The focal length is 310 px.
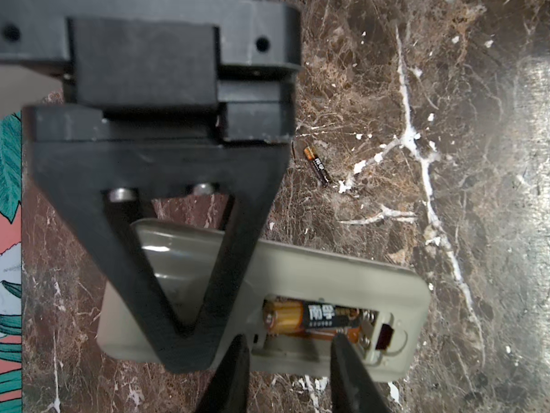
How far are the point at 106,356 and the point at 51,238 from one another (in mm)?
188

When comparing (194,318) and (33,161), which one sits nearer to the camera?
(33,161)

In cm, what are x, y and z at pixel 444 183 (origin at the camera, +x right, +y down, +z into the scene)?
(15.4, -2.0, 27.0)

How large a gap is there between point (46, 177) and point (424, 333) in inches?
12.10

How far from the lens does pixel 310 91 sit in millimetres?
314

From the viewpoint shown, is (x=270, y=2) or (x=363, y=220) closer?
(x=270, y=2)

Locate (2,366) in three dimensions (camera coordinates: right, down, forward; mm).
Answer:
(-447, 243, 552)

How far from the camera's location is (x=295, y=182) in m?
0.33

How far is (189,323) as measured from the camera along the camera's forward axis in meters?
0.11

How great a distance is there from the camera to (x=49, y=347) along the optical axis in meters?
0.51

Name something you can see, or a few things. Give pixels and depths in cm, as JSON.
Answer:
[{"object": "table", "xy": [475, 123], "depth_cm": 25.6}]

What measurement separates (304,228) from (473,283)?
0.16m

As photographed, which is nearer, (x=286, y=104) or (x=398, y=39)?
(x=286, y=104)

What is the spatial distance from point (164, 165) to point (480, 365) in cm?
31.2

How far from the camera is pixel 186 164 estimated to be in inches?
3.21

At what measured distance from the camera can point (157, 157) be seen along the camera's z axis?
80mm

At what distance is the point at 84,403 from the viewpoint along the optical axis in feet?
1.58

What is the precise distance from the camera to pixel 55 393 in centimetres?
50.5
